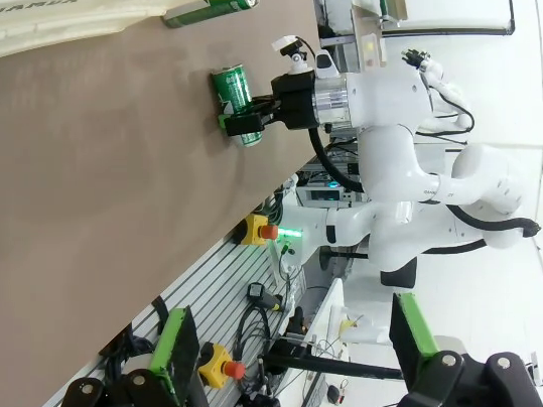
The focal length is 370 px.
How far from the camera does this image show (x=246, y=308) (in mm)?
970

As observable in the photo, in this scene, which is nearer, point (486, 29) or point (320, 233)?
point (320, 233)

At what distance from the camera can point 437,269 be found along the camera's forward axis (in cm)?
362.1

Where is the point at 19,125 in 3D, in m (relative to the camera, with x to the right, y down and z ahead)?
(-0.243, -0.076, 0.289)

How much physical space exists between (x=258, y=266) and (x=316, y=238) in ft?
0.626

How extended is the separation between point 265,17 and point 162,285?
23.27 inches

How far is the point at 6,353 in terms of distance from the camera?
0.881ft

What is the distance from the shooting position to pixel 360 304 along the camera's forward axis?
327.9cm

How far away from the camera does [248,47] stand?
0.675m

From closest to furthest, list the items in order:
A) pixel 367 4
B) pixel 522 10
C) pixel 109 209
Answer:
pixel 109 209 < pixel 367 4 < pixel 522 10

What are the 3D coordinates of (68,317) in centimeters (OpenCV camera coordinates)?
(-22.3, 12.4, 34.3)

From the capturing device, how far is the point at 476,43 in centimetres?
318.5

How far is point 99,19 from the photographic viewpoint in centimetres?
27.6

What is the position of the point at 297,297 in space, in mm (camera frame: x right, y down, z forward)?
(96, 345, 1308)

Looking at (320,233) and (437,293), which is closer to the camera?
(320,233)

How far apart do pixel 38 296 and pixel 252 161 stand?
1.559ft

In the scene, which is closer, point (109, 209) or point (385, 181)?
point (109, 209)

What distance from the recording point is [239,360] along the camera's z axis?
35.98 inches

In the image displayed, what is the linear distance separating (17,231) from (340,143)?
2.669m

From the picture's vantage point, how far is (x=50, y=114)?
1.052 ft

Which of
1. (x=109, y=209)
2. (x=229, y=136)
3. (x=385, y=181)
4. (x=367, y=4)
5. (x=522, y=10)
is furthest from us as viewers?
(x=522, y=10)

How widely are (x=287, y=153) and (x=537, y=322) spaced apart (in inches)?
120.77

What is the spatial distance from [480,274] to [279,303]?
10.281 feet
